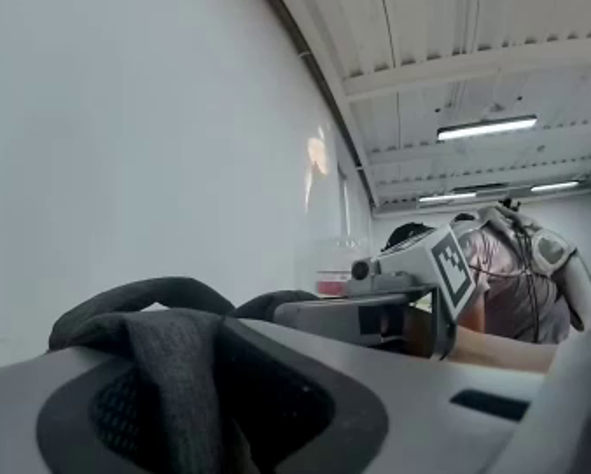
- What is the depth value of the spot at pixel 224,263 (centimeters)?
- Close to 78.8 cm.
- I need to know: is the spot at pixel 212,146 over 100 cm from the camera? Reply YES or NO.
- NO
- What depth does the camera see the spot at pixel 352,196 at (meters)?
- Somewhere near 4.285 m.
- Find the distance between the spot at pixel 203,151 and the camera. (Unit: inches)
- Close to 27.6 in.
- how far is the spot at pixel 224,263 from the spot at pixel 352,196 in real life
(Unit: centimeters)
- That's roughly 373.5 cm.
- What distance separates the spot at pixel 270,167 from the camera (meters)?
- Around 1.152 m.
